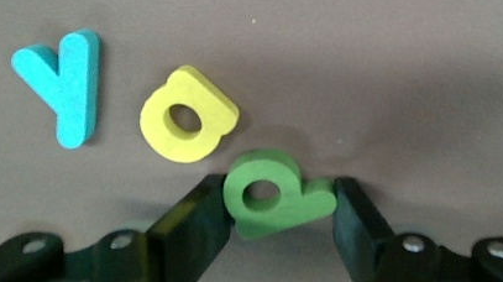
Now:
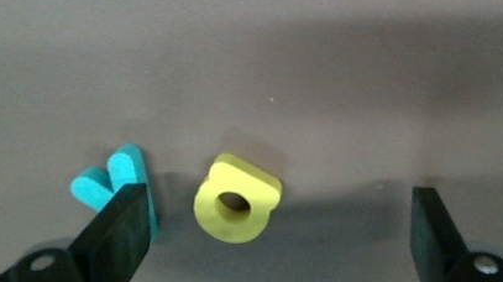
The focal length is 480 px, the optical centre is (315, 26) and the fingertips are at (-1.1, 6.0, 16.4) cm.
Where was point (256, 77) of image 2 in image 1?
out of view
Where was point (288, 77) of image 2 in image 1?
[277, 2]
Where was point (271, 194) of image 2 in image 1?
[227, 118]
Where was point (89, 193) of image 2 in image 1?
[32, 70]
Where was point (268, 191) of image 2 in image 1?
[225, 114]
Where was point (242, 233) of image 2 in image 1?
[186, 151]
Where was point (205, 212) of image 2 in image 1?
[152, 120]
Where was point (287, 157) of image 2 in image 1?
[251, 87]
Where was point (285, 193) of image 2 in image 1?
[240, 123]
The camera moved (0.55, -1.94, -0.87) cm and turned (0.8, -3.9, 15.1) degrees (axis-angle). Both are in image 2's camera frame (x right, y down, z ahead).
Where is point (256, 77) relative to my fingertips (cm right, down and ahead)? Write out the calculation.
Same point in image 1: out of view, so can't triangulate
Depth by eye ≈ 15.4 cm
Right of the camera = (x - centre x) × depth / focal length = (256 - 315) × 15.4 / 480 = -1.9 cm
Down from the camera = (y - centre y) × depth / focal length = (77 - 26) × 15.4 / 480 = 1.6 cm
From the fingertips = (right, down, depth) - fingertips = (-1.9, 1.6, 15.4) - (-1.1, 6.0, 16.4) = (-0.8, -4.4, -1.0) cm
Between the fingers? no
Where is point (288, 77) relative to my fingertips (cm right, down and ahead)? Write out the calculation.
Same point in image 1: (277, 2)
Lens distortion: small
Without the rotation = (277, 2) rotated by (-0.8, 3.9, -15.1) degrees = (305, 15)
Parallax in y = 15 - 77 = -62 px
Pixels from centre = 15 - 26 = -11 px
Depth = (focal length × move down - pixels from centre × move ahead) / parallax = (480 × (-1.94) - (-11) × (-0.87)) / (-62) = (-931.2 - 9.57) / (-62) = -940.77 / (-62) = 15.2 cm
Right of the camera = (x - centre x) × depth / focal length = (288 - 315) × 15.2 / 480 = -0.9 cm
Down from the camera = (y - centre y) × depth / focal length = (77 - 26) × 15.2 / 480 = 1.6 cm
From the fingertips = (right, down, depth) - fingertips = (-0.9, 1.6, 15.2) - (-1.1, 6.0, 16.4) = (0.2, -4.4, -1.2) cm
Between the fingers? no
